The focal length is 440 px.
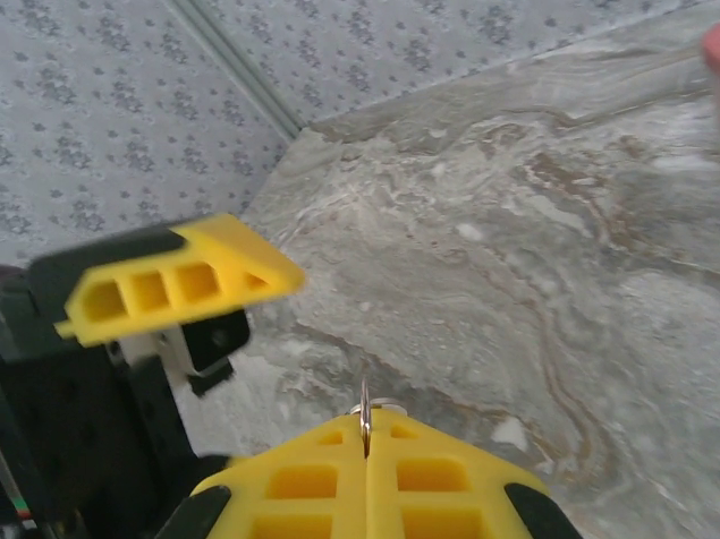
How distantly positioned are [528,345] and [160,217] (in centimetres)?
59.7

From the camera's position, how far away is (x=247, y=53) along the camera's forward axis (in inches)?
29.30

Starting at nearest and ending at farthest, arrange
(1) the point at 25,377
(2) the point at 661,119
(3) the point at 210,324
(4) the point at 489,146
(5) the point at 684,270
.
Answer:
(1) the point at 25,377 < (3) the point at 210,324 < (5) the point at 684,270 < (2) the point at 661,119 < (4) the point at 489,146

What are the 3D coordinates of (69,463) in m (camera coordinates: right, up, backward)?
(-0.086, -0.058, -0.130)

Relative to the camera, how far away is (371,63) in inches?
25.55

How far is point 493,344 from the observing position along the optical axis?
305 mm

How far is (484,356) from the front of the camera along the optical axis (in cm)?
30.3

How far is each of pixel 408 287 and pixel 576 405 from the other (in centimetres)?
17.2

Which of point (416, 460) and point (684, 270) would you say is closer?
point (416, 460)

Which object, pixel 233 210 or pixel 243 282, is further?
pixel 233 210

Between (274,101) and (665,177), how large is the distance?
0.661 meters

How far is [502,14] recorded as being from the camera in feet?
1.642

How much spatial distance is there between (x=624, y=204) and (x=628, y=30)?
22.9cm

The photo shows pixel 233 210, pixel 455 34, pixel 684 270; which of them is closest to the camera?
pixel 684 270

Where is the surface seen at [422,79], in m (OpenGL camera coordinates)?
(0.089, 0.271, -0.629)

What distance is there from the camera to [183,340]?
203mm

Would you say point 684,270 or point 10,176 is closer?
point 684,270

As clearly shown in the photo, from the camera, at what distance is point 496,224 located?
0.372 metres

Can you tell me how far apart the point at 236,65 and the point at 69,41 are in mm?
243

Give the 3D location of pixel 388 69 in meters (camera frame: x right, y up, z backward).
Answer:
(0.041, 0.292, -0.642)

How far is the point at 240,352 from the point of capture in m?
0.480

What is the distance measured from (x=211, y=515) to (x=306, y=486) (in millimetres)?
19

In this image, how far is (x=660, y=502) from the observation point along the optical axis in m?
0.203
